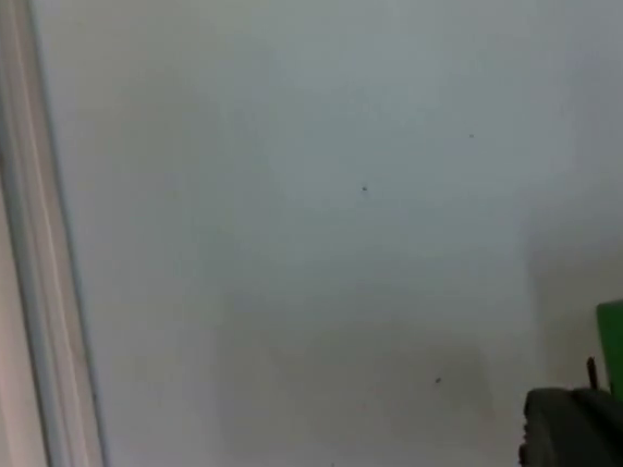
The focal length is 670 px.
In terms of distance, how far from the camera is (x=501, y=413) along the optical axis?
0.15 metres

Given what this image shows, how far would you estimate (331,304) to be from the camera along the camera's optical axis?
150 mm

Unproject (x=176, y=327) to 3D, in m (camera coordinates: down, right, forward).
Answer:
(0.020, -0.029, 0.144)

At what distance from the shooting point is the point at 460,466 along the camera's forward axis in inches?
5.87

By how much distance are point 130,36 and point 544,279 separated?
0.360ft

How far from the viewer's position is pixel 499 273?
15.6 centimetres

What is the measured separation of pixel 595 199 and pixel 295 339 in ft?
0.26

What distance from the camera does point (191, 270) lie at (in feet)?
0.48

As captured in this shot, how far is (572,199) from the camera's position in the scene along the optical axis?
0.16 meters

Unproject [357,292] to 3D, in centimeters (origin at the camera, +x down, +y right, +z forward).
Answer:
(1.3, 1.0, 15.1)

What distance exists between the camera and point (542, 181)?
0.16 metres

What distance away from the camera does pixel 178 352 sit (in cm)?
14.3

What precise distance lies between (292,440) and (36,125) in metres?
0.09

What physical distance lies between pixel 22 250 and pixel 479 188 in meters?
0.10

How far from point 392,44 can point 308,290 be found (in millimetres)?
62

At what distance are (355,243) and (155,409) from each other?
2.24 inches

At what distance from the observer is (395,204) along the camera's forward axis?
155 millimetres

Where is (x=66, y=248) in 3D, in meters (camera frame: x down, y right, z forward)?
(0.003, -0.052, 0.144)
